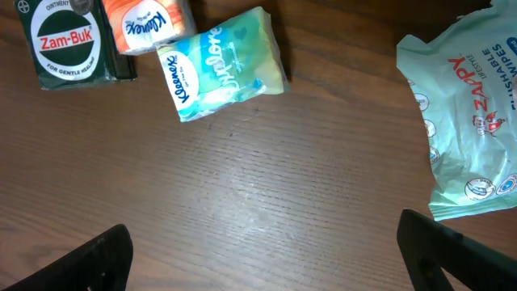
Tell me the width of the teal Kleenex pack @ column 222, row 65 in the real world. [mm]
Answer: Around 44 mm
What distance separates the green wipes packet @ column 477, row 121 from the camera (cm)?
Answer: Around 13.6 cm
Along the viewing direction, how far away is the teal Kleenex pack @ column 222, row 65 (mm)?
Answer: Around 154 mm
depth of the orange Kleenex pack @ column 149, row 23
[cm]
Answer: Around 16.1 cm
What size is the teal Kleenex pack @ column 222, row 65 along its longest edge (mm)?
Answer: Around 74 mm
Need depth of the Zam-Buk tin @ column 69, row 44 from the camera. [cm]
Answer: Around 17.8 cm
